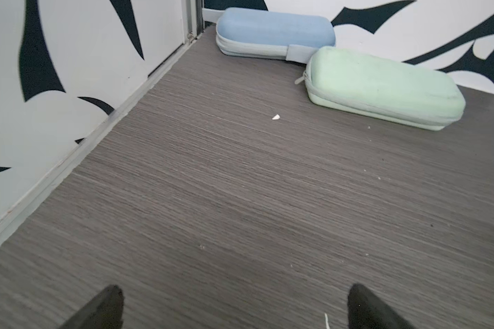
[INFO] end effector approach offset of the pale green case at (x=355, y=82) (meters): 0.224
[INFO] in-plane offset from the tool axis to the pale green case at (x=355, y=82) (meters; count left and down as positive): (-0.152, -0.052)
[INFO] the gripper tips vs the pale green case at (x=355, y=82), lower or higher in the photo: lower
